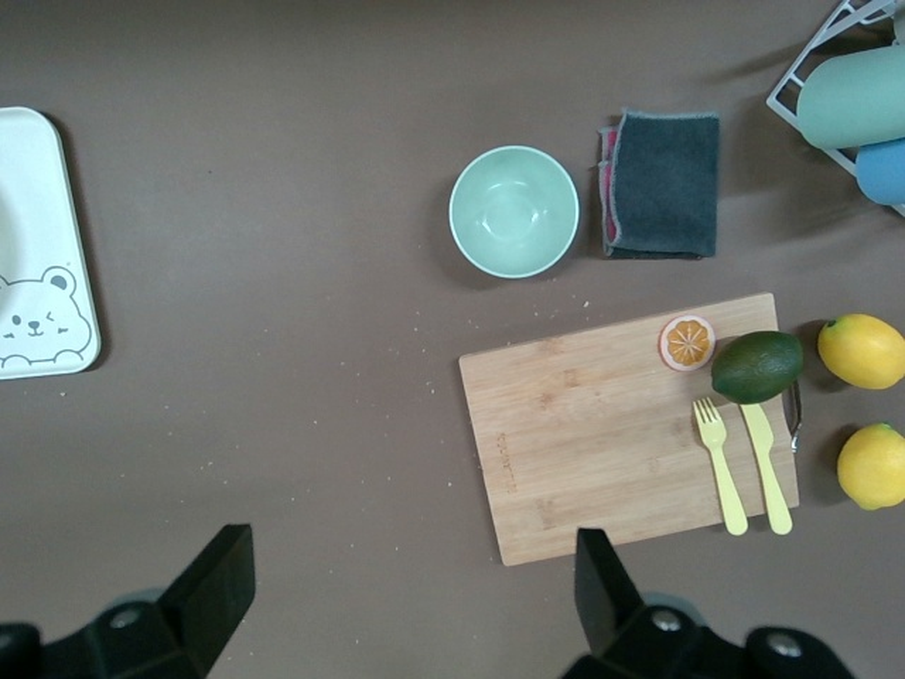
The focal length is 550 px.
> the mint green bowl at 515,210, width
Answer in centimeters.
around 12.1 centimeters
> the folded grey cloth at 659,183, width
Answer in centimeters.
around 11.8 centimeters
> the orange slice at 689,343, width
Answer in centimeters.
around 5.9 centimeters
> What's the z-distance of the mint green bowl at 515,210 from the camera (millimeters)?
around 544 millimeters
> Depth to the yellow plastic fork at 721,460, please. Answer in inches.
around 22.7 inches
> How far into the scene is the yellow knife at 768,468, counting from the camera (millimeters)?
around 577 millimeters
